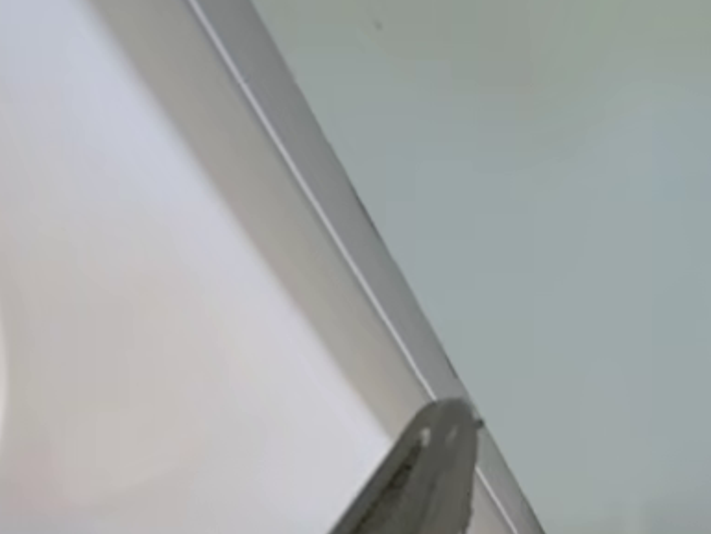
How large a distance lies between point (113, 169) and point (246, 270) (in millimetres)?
52

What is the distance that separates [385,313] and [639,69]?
0.134 meters

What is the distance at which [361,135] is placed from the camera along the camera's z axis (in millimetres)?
293

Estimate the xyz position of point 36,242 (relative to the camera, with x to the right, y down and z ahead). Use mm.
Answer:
(-98, -7, 334)

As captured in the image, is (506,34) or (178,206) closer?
(506,34)

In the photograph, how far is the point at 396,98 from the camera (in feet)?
0.929

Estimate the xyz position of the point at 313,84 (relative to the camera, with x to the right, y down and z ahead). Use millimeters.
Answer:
(-11, -54, 284)

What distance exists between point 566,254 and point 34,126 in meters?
0.165

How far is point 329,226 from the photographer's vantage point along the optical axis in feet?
1.059

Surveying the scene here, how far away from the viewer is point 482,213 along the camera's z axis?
30.6cm

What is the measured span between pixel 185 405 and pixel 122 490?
65 mm

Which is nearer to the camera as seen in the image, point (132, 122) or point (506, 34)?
point (506, 34)

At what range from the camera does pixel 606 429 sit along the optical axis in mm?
370

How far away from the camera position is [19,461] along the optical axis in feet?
1.367

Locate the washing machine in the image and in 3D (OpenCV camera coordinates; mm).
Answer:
(26, 350), at (-111, 30, 369)

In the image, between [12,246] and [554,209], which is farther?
[12,246]

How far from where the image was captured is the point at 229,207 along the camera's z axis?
0.314 meters

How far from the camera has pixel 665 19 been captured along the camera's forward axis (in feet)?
0.827
